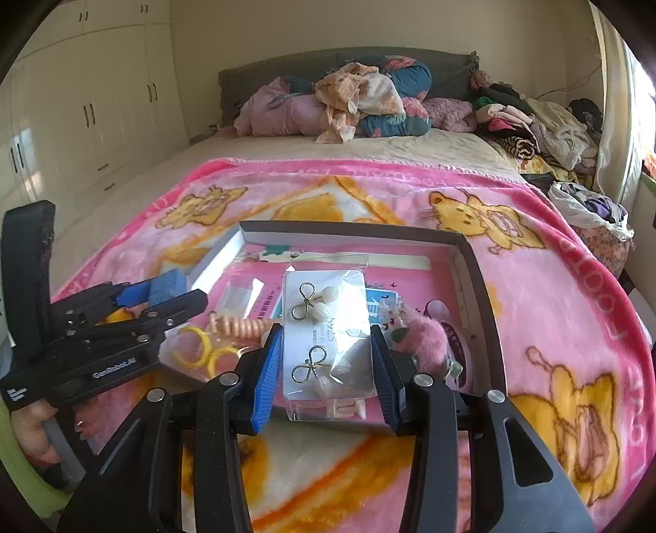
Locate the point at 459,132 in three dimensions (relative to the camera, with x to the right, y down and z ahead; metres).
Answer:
(0.776, -0.795, 1.156)

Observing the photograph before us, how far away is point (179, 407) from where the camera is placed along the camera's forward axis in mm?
61

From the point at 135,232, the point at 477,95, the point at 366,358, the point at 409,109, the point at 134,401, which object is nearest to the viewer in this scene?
the point at 366,358

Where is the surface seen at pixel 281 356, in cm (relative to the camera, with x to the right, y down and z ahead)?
(-1.9, 3.8, 10.4)

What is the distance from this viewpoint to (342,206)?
0.427 metres

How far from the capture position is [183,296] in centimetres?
15.4

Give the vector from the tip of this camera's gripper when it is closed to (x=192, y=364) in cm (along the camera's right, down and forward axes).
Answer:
(-11.3, 4.4, 5.0)

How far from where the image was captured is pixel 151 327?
0.392 feet

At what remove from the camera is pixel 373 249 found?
313 mm

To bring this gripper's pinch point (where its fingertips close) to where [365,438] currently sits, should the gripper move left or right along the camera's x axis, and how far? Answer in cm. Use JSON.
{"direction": "right", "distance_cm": 2.8}

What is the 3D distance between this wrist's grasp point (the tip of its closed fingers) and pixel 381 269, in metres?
0.177

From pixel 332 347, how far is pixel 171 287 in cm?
13.6

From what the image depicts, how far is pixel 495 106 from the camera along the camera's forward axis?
96.6 cm

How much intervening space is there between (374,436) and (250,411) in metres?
0.131

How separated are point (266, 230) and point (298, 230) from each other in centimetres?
4.7

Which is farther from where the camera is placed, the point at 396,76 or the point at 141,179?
the point at 141,179

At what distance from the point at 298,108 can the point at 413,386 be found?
125.6cm

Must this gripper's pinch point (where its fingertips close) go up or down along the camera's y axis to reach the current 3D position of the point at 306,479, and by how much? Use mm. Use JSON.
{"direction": "down", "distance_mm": 110}

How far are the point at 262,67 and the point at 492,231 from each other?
2.188 meters

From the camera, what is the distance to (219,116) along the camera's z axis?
2.081m

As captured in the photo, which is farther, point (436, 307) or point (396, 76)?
point (396, 76)

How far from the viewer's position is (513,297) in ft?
0.763

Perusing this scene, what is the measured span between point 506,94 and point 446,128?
565mm

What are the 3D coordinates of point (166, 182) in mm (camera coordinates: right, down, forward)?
(-646, -350, 828)

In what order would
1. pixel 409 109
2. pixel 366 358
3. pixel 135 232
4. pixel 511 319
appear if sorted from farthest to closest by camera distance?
pixel 409 109, pixel 135 232, pixel 511 319, pixel 366 358

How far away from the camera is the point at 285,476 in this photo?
132 mm

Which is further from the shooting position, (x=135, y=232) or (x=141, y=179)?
(x=141, y=179)
